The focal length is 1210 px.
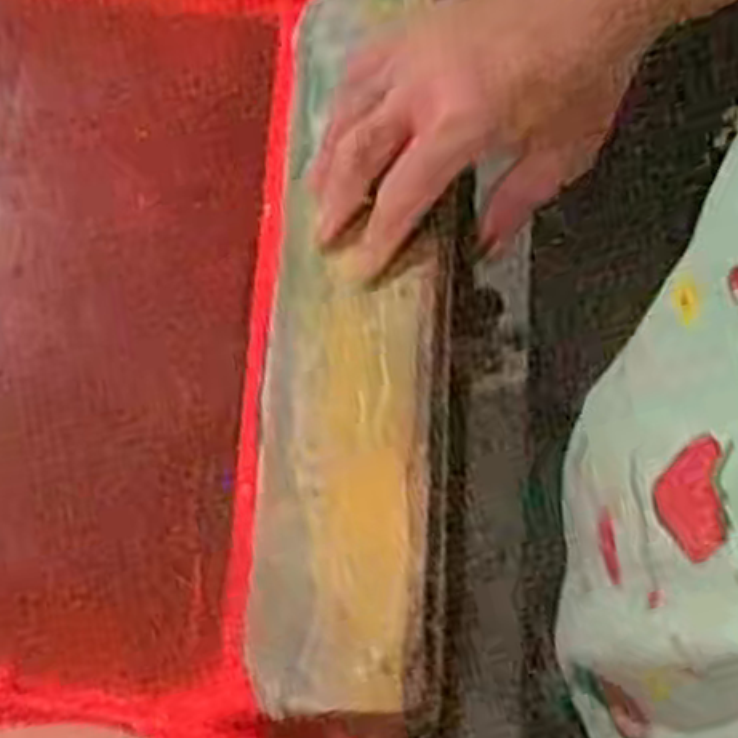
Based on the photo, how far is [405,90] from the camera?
21.98 inches

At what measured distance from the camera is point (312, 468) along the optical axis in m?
0.572

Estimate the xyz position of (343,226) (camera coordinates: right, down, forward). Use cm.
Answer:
(-1.3, -6.8, 58.4)

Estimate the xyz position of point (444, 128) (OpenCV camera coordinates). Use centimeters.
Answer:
(3.3, -10.5, 53.6)

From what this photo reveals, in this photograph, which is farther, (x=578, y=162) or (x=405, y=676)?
(x=578, y=162)

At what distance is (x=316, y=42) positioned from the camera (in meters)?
0.655

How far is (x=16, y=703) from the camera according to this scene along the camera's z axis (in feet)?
1.847

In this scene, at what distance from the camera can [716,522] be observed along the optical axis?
1.278 ft

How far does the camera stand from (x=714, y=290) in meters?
0.405

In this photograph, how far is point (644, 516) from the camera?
441 mm

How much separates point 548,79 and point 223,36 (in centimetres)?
25.2

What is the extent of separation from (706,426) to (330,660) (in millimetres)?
211

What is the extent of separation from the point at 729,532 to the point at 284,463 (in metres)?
0.250

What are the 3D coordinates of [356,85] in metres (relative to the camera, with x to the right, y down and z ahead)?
(-0.006, -0.135, 0.580)

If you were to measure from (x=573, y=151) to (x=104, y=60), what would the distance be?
29.6cm

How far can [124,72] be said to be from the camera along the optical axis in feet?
2.324

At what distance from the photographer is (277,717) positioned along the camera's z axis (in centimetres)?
53.9

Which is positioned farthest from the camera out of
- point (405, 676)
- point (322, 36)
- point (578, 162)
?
point (322, 36)

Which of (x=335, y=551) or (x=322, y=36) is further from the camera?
(x=322, y=36)

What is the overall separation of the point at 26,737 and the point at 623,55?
15.30 inches

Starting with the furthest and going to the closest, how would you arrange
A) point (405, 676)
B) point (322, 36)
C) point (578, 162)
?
1. point (322, 36)
2. point (578, 162)
3. point (405, 676)

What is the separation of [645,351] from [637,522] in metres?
0.065
